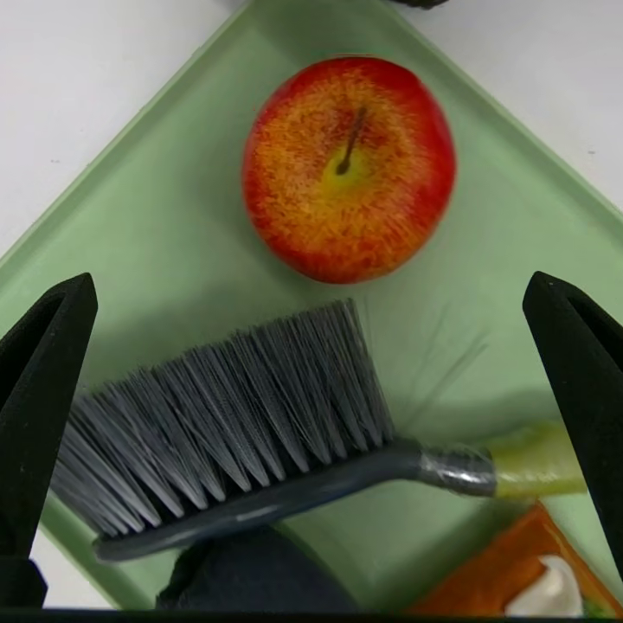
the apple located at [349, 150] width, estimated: 7.4 cm
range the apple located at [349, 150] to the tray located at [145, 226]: 11.0 cm
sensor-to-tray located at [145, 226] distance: 25.8 cm
